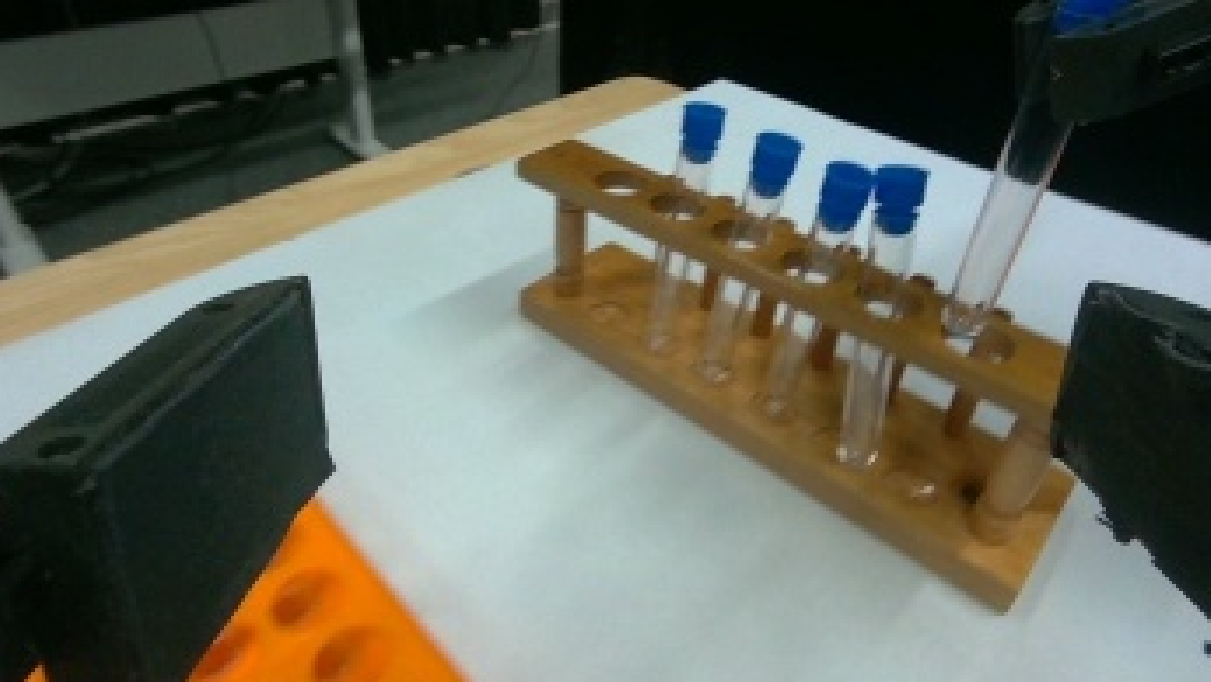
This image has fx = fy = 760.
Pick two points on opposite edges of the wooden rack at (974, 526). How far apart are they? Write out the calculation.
Physical size ≈ 25.2 cm
Opposite edges: (520, 168), (1067, 501)
Size in the image = sqrt((1067 - 520)^2 + (501 - 168)^2) = 640 px
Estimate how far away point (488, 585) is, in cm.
25.6
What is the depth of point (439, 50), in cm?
251.9
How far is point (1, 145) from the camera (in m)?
1.769
